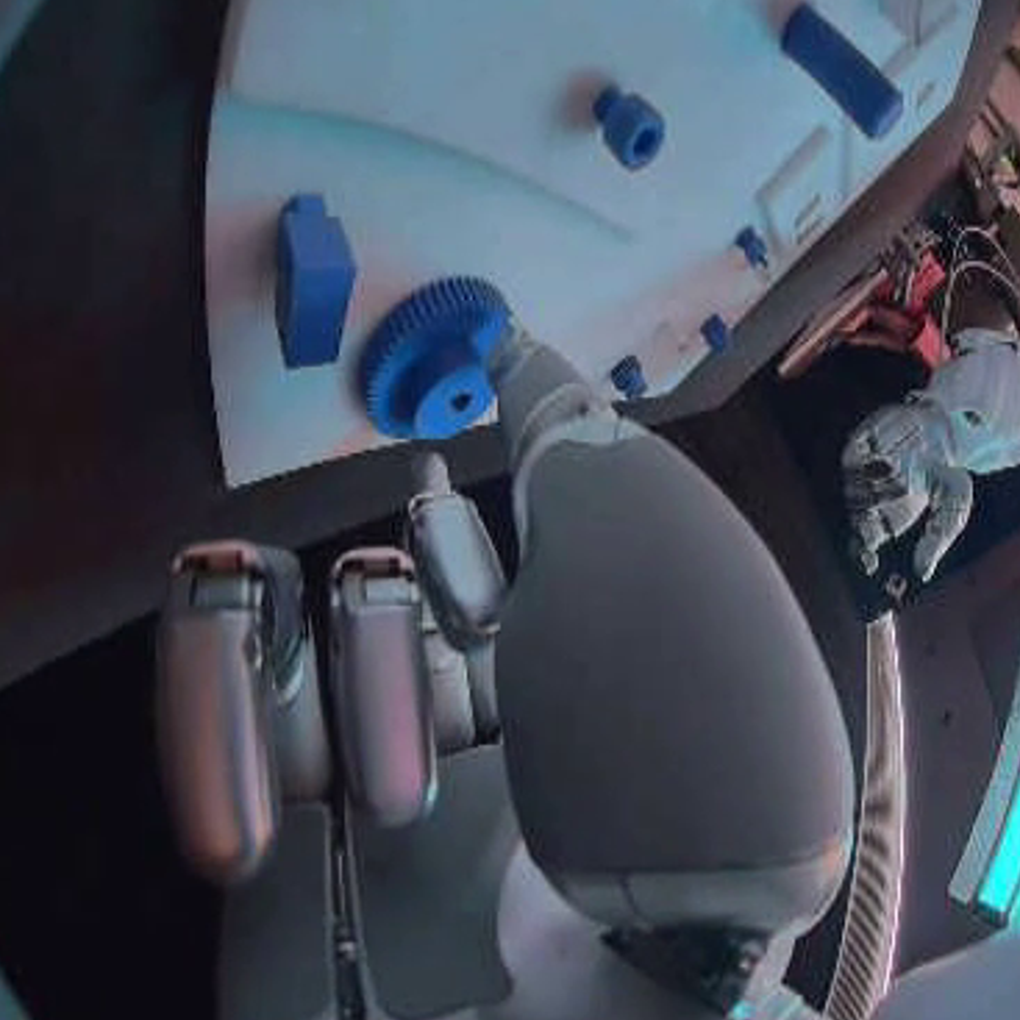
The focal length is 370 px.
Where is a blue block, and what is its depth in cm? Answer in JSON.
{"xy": [315, 276], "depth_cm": 5.7}
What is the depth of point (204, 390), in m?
0.085
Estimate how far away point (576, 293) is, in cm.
15.3
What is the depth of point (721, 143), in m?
0.101
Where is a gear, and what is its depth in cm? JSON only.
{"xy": [434, 354], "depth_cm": 11.5}
